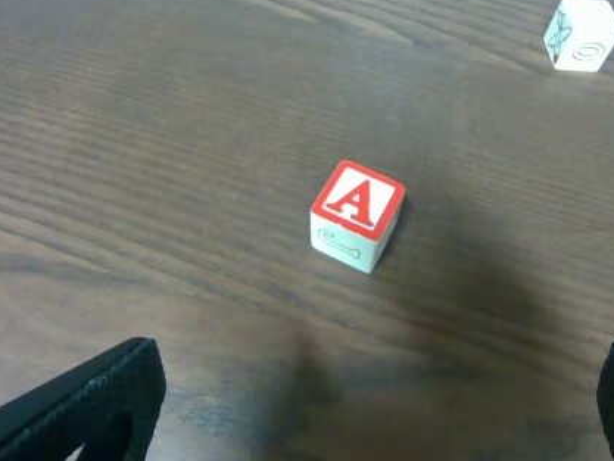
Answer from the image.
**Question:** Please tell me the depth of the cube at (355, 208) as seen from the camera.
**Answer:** 18.8 centimetres.

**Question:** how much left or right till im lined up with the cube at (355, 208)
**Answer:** Left: 0.8 centimetres.

